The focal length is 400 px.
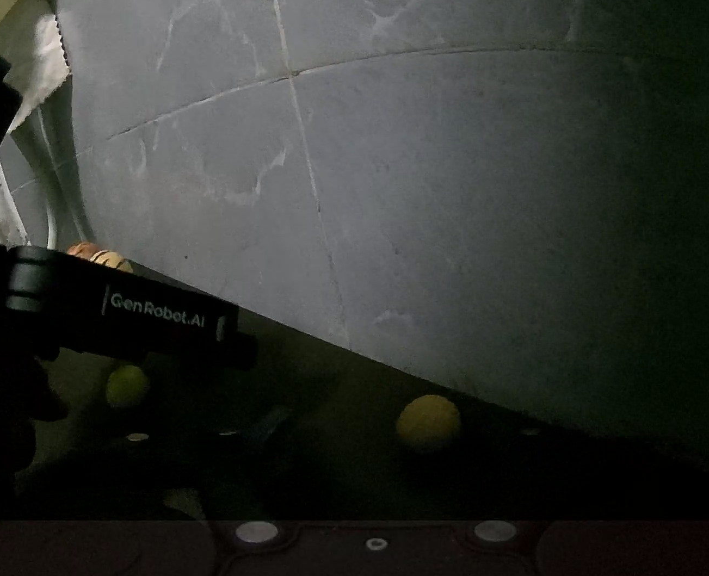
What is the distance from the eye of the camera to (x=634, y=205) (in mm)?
99

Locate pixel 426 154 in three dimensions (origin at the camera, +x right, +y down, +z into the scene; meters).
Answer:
(0.025, -0.048, 0.139)

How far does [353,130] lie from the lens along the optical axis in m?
0.153

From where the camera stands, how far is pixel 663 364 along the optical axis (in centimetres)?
11.3

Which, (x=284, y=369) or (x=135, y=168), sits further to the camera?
(x=135, y=168)

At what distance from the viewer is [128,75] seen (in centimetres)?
24.1

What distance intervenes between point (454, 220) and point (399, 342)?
76mm

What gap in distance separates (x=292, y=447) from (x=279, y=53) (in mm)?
172

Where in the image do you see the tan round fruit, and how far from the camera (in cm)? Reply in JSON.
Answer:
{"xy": [427, 423], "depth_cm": 14.4}

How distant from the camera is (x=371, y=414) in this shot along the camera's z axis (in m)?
0.180

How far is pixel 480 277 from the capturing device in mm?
151

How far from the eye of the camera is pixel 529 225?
12.7 centimetres

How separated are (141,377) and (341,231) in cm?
14.0

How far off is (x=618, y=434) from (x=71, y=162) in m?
0.630

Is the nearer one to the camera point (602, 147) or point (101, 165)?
point (602, 147)

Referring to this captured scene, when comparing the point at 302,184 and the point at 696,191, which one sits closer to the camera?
the point at 696,191

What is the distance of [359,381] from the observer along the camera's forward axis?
199 millimetres

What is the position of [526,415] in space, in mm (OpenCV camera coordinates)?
(78, 57, 166)
